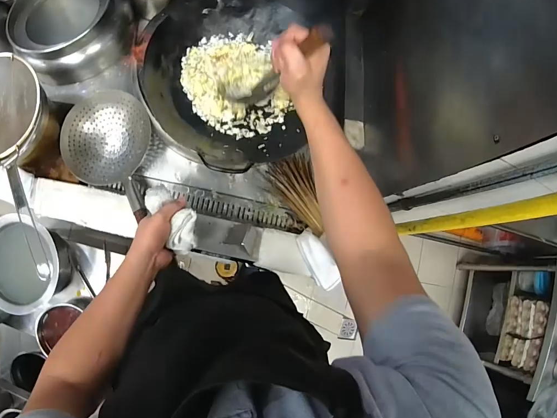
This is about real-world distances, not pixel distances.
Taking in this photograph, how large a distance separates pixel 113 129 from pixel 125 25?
30.1 cm

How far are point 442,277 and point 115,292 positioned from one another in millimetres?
1700

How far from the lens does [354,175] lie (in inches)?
17.78

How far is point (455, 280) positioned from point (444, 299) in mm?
121

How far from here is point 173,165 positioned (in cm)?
79.9

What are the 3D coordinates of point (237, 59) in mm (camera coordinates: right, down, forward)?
(-86, -366, 776)

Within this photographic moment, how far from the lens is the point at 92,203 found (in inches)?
26.62

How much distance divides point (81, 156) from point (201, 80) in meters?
0.352

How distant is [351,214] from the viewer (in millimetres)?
442

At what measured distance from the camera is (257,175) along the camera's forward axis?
840mm

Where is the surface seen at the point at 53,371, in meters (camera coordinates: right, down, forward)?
(-0.282, 0.225, 0.338)

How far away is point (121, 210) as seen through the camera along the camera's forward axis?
693 millimetres

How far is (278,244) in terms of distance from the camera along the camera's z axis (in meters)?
0.759

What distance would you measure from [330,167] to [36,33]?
34.40 inches

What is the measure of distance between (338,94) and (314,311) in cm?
103.7

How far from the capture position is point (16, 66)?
0.505 meters

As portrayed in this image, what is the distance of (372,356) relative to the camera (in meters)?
0.304

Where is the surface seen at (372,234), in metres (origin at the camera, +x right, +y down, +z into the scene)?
(0.122, 0.032, 0.422)

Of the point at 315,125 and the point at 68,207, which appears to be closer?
the point at 315,125
